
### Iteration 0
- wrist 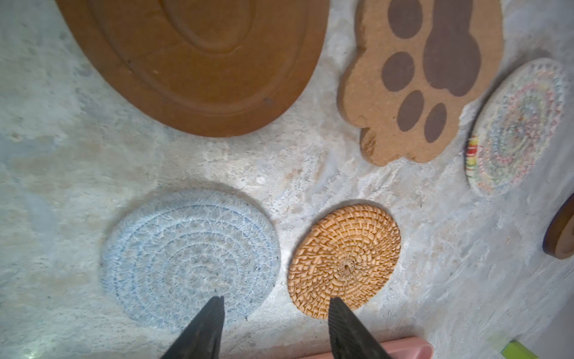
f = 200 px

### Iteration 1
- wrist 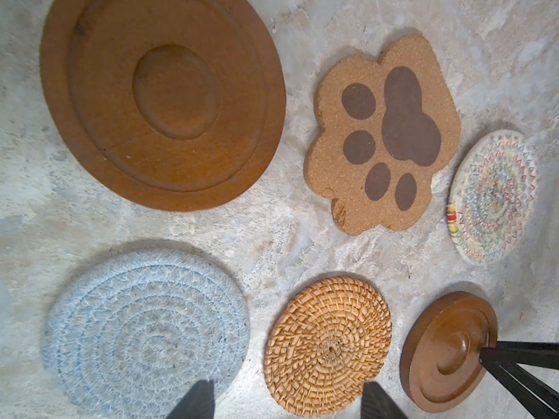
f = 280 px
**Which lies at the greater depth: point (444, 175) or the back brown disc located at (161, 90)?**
point (444, 175)

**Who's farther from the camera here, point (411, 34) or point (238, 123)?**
point (411, 34)

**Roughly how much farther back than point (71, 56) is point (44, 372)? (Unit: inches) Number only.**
0.8

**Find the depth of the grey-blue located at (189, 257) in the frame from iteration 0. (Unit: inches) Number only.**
5.2

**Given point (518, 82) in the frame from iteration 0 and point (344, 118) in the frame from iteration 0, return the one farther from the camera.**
point (518, 82) in the frame from iteration 0

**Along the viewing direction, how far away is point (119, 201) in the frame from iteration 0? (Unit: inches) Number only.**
4.5

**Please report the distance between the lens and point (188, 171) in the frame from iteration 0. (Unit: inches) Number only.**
4.7

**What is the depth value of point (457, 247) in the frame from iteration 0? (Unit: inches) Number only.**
9.1

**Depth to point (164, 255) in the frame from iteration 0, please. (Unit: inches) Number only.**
4.9

